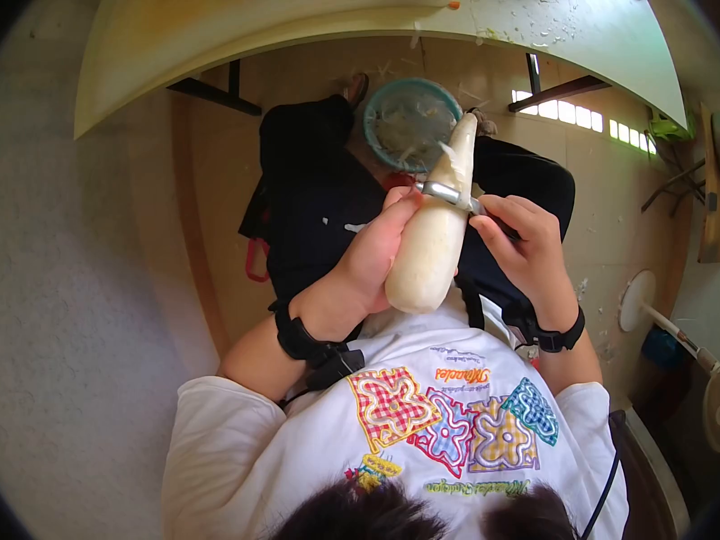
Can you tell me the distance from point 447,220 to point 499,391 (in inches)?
6.32

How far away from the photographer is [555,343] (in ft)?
0.825

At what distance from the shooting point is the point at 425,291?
217mm

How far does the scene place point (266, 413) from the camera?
23.3 cm

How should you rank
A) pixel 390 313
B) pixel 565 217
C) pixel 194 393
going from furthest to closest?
1. pixel 565 217
2. pixel 390 313
3. pixel 194 393

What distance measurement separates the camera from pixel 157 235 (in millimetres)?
733

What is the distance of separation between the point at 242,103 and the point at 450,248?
79.6cm

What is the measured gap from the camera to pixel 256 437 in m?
0.187

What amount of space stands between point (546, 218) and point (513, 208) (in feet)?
0.117

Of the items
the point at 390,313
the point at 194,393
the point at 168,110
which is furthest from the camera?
the point at 168,110

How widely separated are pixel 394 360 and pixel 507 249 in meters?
0.149

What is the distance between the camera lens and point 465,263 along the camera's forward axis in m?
0.416

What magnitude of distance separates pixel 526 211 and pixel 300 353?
0.848ft

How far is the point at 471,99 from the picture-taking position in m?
0.789

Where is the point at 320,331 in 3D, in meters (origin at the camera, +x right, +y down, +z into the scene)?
(-0.038, 0.061, 0.265)

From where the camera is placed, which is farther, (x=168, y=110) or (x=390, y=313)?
(x=168, y=110)

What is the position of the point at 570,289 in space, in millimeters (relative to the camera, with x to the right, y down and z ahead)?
(223, 21, 229)

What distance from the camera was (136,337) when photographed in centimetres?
65.1

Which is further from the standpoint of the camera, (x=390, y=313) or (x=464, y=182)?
(x=390, y=313)

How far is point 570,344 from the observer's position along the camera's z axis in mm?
238

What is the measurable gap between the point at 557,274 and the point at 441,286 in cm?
12.4

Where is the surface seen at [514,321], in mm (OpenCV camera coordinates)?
(194, 64, 303)
